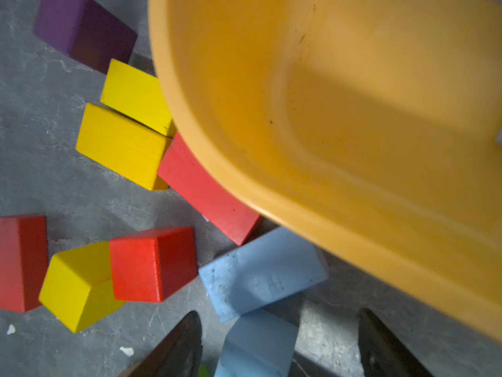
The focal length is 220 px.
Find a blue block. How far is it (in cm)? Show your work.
Pixel: (276, 266)
Opposite edges: (251, 242), (276, 300)
Size in the image = √((276 − 251)² + (300 − 242)²) = 63 px
Real size ≈ 2.8 cm
Depth = focal length × real size / size in the image = 220 × 2.8 / 63 = 9.8 cm
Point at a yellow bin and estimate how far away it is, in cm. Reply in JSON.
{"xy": [341, 107], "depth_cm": 10.3}
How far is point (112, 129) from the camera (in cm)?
12.4
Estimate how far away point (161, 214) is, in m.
0.135
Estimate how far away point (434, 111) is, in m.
0.094
